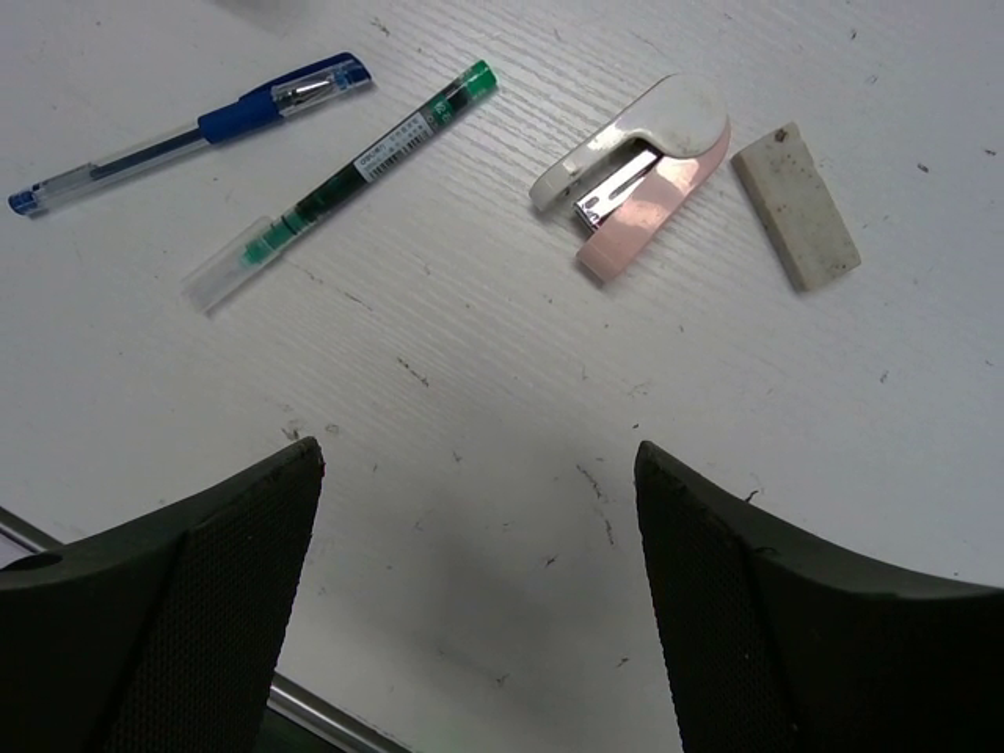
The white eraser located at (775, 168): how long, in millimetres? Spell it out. fifty-three millimetres
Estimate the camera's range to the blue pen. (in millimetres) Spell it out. two hundred nineteen millimetres
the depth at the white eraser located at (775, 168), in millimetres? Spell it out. two hundred five millimetres
